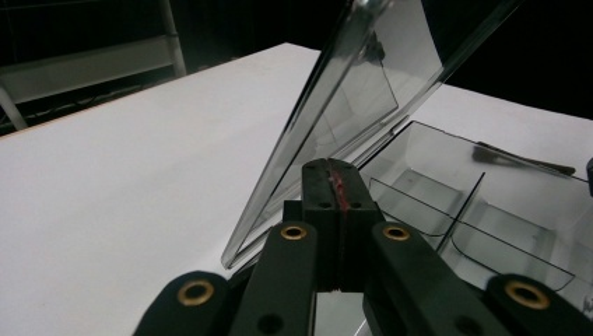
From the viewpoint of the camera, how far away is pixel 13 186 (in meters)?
0.244

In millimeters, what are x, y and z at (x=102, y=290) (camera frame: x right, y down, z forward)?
(-113, 71, 175)

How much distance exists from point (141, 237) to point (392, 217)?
17.4cm

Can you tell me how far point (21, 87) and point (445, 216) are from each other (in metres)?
1.633

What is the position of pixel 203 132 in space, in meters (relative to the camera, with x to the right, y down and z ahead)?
(-0.094, -0.036, 0.307)

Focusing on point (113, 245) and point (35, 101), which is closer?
point (113, 245)

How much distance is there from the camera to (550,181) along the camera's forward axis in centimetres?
19.2

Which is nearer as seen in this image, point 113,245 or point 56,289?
point 56,289

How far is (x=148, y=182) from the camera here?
0.814 ft

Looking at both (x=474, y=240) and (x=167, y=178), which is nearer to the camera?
(x=474, y=240)

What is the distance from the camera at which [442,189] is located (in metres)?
0.241

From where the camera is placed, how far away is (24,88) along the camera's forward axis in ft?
4.057

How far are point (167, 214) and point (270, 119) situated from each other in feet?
0.501

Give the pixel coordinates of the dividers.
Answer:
[453,210]

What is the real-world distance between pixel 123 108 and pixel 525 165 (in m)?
0.387

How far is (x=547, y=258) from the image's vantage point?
0.627ft

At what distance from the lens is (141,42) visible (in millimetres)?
1394

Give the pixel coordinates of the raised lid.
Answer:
(348,112)

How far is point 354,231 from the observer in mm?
79
